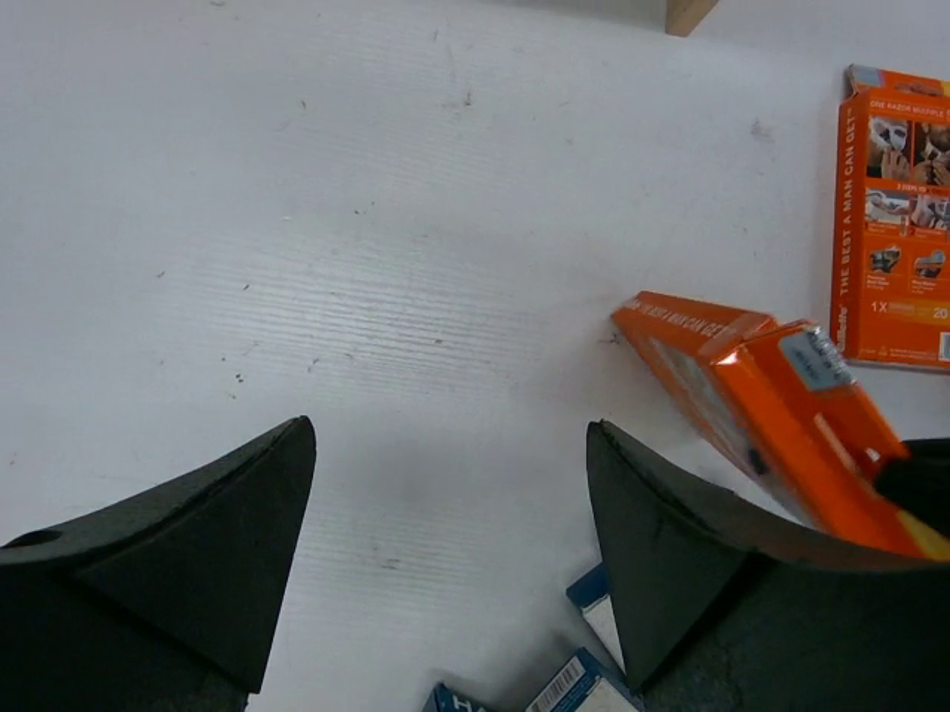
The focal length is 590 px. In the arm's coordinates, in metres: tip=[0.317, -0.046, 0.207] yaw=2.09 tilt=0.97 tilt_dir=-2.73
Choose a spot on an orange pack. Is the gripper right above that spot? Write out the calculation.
Orange pack: pixel (892, 223)
Spot straight below the gripper: (416, 416)
Gap right in the image: about 0.293 m
Gap up in the image: about 0.123 m
Image right, in the arm's axes = (cos(yaw), sin(yaw)) = (cos(2.09), sin(2.09)) = (-0.496, 0.868)
Image up, in the arm's axes = (-sin(yaw), cos(yaw)) = (-0.868, -0.496)
Move = gap right * image right + gap up * image up = 0.293 * (-0.496, 0.868) + 0.123 * (-0.868, -0.496) = (-0.252, 0.193) m
New position = tip + move = (0.317, -0.046) + (-0.252, 0.193) = (0.065, 0.147) m
Length of the move = sqrt((-0.252)^2 + 0.193^2) = 0.317 m
Lined up (within 0.02 m)? 0.317 >= 0.02, so no
